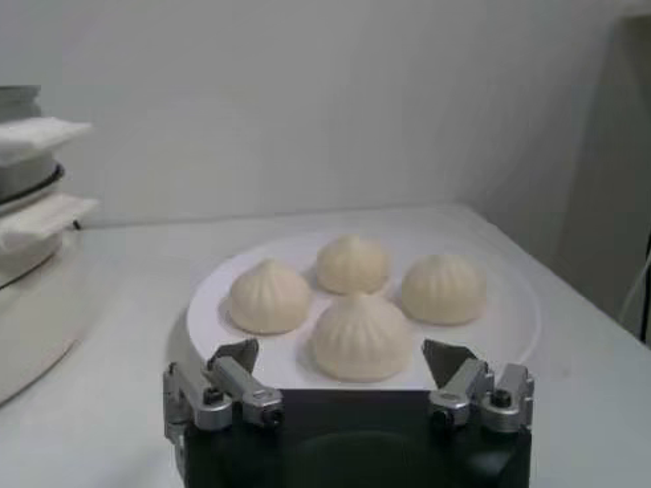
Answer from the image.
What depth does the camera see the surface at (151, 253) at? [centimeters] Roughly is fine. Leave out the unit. 59
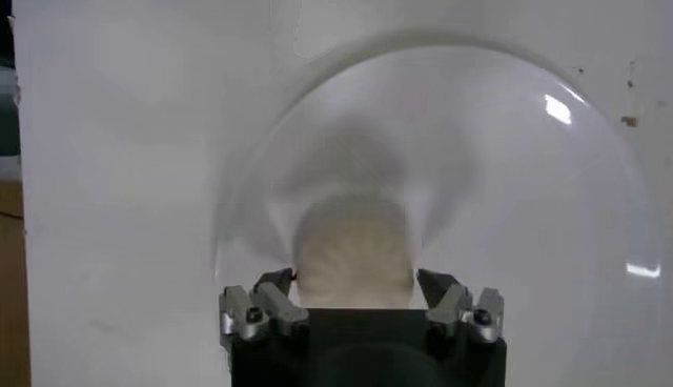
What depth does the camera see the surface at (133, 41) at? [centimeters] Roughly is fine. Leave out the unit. 23
